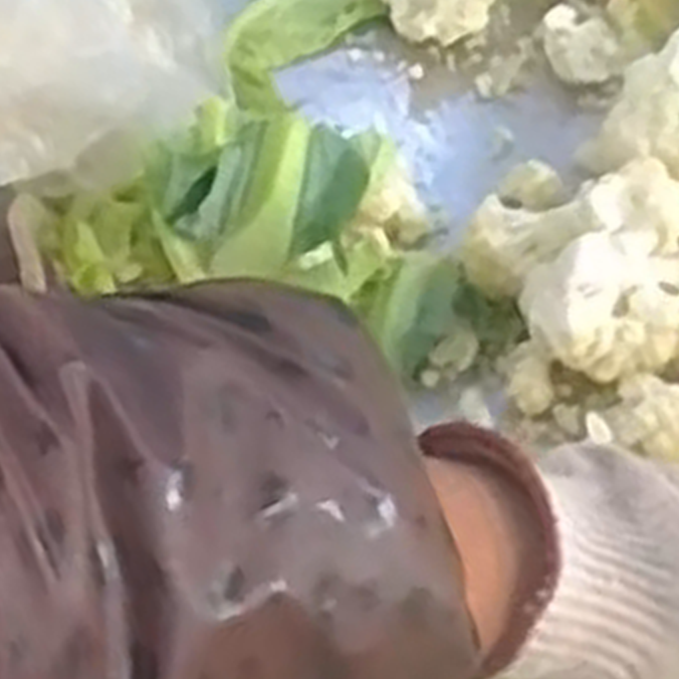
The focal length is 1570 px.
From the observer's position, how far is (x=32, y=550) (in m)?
0.31

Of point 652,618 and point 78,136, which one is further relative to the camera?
point 78,136

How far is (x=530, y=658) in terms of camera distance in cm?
43.1

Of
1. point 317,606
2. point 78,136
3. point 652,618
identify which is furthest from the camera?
point 78,136

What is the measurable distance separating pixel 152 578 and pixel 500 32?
1.523 ft

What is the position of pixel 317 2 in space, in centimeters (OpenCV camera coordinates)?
(-1.1, -16.3, 74.9)

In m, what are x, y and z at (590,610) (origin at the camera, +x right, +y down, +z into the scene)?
(0.068, 0.073, 0.430)

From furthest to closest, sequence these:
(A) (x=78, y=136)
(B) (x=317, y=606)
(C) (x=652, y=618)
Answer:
(A) (x=78, y=136)
(C) (x=652, y=618)
(B) (x=317, y=606)

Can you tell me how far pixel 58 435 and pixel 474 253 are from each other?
1.126ft

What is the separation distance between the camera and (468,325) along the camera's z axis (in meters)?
0.64

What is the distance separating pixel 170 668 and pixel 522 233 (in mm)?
348

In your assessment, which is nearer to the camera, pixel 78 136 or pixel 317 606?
pixel 317 606

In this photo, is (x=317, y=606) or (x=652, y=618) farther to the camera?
(x=652, y=618)

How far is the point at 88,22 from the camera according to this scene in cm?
59.1

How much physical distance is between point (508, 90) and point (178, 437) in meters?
0.43

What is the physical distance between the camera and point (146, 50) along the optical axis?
616mm

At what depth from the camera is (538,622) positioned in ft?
1.38

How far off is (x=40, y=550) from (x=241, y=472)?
5.4 cm

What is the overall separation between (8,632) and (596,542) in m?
0.19

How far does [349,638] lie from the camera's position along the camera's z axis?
36.2 centimetres

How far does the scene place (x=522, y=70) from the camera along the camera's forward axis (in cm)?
73.2

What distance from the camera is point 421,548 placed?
378 mm

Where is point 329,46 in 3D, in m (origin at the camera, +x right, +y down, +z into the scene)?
(-0.005, -0.140, 0.745)
